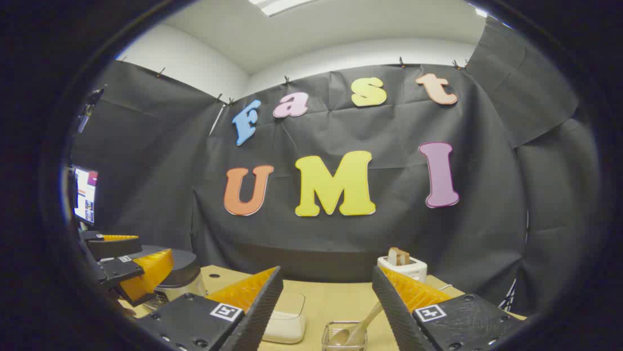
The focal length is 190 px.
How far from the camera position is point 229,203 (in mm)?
947

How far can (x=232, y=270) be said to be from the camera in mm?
797

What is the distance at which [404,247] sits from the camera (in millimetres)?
597

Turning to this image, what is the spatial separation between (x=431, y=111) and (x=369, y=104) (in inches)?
12.29

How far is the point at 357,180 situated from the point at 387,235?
275mm

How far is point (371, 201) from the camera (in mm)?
683

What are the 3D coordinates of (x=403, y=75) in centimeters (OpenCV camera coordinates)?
(51.3, -70.3, 84.2)

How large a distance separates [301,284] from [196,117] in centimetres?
147.3

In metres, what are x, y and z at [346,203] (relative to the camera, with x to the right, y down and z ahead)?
(0.139, 0.125, 0.717)

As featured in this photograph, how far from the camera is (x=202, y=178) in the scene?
3.641ft

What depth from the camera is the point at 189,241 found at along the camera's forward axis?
927 millimetres

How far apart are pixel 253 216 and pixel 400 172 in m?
0.71

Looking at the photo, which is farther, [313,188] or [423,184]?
[313,188]

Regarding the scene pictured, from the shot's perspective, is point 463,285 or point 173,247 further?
point 173,247

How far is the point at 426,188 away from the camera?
0.61m

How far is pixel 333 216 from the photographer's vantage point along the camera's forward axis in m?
0.72

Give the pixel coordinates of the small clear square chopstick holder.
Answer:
[344,345]

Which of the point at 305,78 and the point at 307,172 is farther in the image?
the point at 305,78
